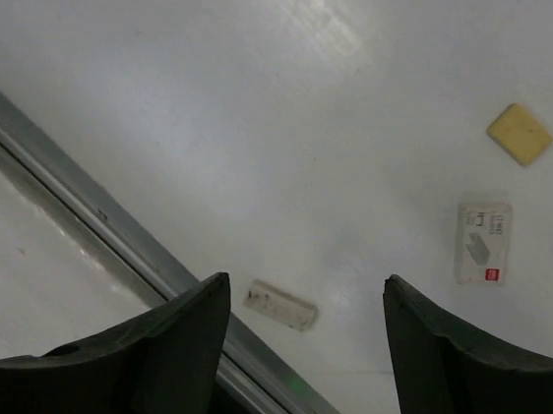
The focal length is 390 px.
**What distance lies between the white printed eraser at column 483, row 233 and the tips of the gripper? A rough figure will do. Tell me briefly.**
151mm, roughly.

**What is the forward (approach-axis) distance from the jaw tips to the beige eraser at column 521, row 135? A rough figure will do. Tell me briefly.**
Approximately 113mm.

**On which side, left or right, of the fingers is the beige eraser at column 521, row 135? Answer in a sentence.**
The answer is right.

